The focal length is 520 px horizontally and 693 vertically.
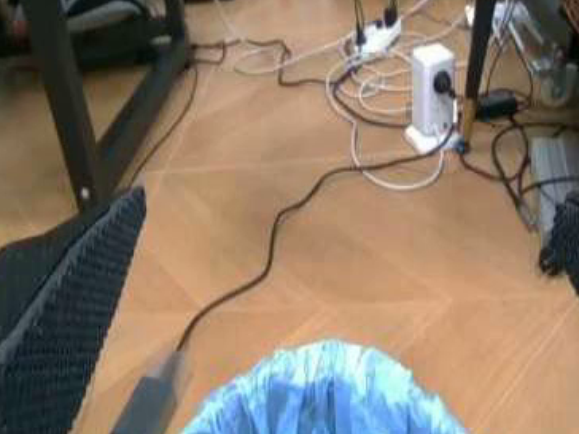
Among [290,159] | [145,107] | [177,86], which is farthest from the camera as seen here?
[177,86]

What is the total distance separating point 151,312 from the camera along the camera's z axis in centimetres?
86.7

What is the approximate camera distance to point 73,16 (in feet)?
5.055

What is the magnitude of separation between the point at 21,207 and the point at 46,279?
48.08 inches

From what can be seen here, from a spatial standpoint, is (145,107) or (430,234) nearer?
(430,234)

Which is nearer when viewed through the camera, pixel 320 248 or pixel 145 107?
pixel 320 248

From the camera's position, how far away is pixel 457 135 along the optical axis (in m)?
1.090

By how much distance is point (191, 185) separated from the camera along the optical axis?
114.0 centimetres

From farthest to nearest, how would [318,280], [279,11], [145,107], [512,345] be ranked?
[279,11], [145,107], [318,280], [512,345]

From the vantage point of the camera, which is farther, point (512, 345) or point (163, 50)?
point (163, 50)

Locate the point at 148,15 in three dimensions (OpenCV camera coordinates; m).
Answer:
(-0.448, -0.486, 1.648)

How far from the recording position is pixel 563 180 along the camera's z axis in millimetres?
838

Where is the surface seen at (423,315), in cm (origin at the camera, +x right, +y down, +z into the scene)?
(20.5, 11.1, 77.5)

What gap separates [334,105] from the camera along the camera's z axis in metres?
1.315

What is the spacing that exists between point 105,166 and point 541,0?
3.648ft

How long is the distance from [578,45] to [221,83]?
947 millimetres

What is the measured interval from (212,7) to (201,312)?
152.0cm

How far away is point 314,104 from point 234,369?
28.53 inches

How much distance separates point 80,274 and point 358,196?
93.9 centimetres

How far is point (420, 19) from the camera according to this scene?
170.7cm

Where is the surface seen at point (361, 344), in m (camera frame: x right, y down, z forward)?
(0.108, 0.139, 0.755)

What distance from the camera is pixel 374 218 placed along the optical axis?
965 millimetres

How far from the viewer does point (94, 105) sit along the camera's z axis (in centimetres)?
154.6
